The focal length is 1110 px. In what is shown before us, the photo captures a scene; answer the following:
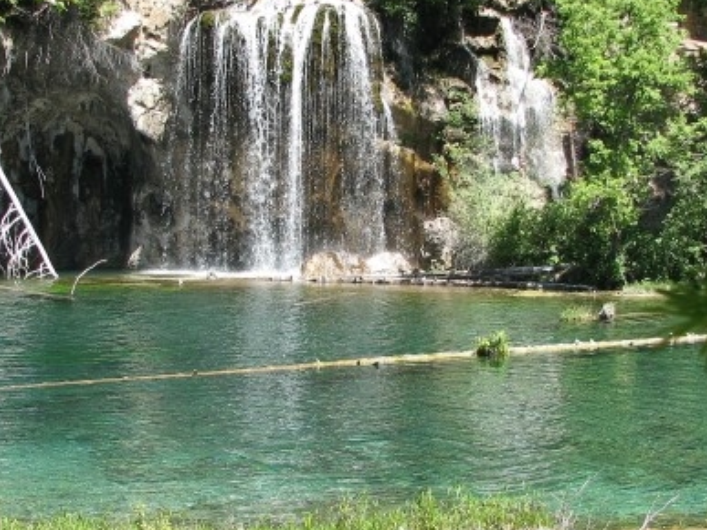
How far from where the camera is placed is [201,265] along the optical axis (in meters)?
35.9

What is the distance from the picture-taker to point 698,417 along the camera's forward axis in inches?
531

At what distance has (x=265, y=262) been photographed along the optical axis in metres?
35.2

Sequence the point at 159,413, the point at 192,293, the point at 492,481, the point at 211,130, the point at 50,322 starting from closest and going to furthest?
the point at 492,481 → the point at 159,413 → the point at 50,322 → the point at 192,293 → the point at 211,130

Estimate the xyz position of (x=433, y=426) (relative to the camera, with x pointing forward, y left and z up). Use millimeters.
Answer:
(12868, -928, -1873)

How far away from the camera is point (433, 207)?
116 feet

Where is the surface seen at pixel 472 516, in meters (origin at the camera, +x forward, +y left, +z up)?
(7.80, -0.83, -1.76)

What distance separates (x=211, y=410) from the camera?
1386 cm

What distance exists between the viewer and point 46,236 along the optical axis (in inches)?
1485

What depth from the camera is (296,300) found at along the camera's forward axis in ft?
85.2

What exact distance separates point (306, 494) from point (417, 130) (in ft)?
87.1

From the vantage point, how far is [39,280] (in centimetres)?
3084

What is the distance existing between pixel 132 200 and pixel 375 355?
22.1m

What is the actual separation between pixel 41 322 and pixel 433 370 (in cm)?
861

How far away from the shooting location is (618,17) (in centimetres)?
2933

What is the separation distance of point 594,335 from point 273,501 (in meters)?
11.0

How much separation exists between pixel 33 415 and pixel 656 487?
742cm

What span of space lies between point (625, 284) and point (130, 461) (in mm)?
18999

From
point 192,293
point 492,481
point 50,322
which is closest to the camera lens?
point 492,481

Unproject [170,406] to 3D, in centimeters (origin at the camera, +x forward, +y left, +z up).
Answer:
(1404, 233, -181)

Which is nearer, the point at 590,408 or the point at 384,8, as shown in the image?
the point at 590,408

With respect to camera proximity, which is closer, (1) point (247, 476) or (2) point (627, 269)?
(1) point (247, 476)

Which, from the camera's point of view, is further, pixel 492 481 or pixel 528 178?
pixel 528 178
